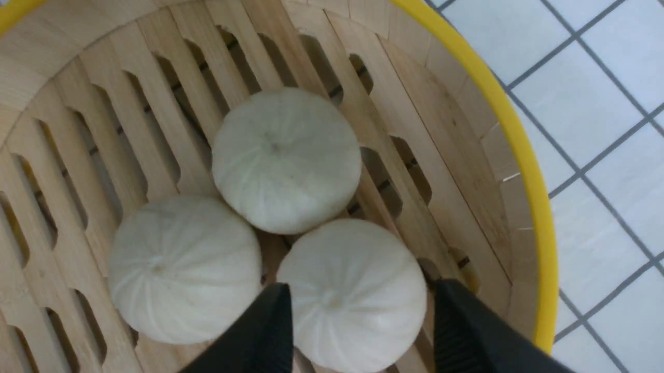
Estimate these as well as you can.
In this image, the depth of the spot at pixel (511,120) is roughly 143 millimetres.
The distance separating the spot at pixel (146,285) and the spot at pixel (129,254) is roughly 12 millimetres.
The vector from the spot at pixel (390,178) to the spot at pixel (511,120) has a length of 52 millimetres.
The z-distance from the camera to the spot at pixel (313,356) is 144 millimetres.
The estimated depth of the spot at pixel (122,39) from the camera is 193 millimetres.
The nearer to the camera, of the spot at pixel (146,285) and the spot at pixel (390,178), is the spot at pixel (146,285).
Seen from the camera, the spot at pixel (129,254) lies at a depth of 150 millimetres.
Along the camera's viewing axis, the spot at pixel (611,288) is 195 millimetres out.
